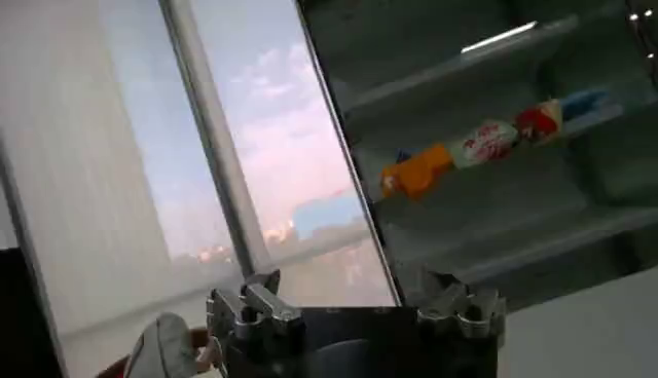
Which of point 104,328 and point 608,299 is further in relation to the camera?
point 104,328

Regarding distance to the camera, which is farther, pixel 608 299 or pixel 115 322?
pixel 115 322

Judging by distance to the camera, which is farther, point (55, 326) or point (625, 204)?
point (55, 326)

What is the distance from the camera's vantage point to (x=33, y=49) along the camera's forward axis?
1954mm

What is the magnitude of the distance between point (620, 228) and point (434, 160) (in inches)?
24.63

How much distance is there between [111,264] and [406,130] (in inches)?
68.27

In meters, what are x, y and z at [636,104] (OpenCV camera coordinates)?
(0.993, -0.288, 1.091)

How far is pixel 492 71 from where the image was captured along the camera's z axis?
1340 mm

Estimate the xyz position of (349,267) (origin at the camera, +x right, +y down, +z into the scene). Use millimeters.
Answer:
(95, 371, 1700)

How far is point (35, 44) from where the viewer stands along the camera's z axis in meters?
1.95

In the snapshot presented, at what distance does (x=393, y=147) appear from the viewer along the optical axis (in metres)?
1.55

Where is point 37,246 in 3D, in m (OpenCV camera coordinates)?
(-1.660, 0.299, 1.909)

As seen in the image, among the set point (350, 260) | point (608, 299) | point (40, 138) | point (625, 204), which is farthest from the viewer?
point (40, 138)

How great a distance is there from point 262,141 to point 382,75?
0.69 m

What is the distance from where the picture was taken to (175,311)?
183.4 cm

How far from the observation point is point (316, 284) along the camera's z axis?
173.3cm

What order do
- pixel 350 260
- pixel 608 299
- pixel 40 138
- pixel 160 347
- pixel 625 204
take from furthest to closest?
1. pixel 40 138
2. pixel 350 260
3. pixel 160 347
4. pixel 625 204
5. pixel 608 299

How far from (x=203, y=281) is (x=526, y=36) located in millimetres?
1829

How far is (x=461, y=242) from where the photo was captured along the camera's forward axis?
57.75 inches

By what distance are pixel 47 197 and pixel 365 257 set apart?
182.3 cm

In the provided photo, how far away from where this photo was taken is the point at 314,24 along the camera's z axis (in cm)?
132.9

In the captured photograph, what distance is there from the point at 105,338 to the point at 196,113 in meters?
1.34

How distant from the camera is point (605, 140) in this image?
4.367 ft
